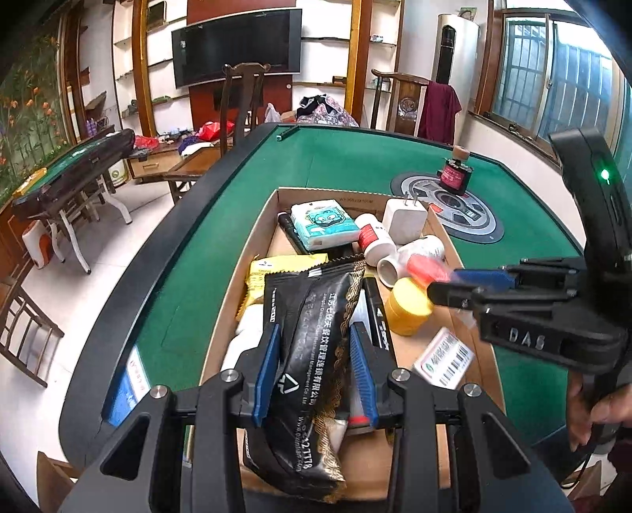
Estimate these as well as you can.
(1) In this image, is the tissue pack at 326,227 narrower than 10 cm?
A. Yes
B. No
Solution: A
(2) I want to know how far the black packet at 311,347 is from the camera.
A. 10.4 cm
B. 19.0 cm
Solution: A
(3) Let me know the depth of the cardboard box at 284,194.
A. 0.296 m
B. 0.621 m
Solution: A
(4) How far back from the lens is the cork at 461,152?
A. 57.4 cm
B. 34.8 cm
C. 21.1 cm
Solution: B
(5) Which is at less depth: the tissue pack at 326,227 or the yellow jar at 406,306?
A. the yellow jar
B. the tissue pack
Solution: A
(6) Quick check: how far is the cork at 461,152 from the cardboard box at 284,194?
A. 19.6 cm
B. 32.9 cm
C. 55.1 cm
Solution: B
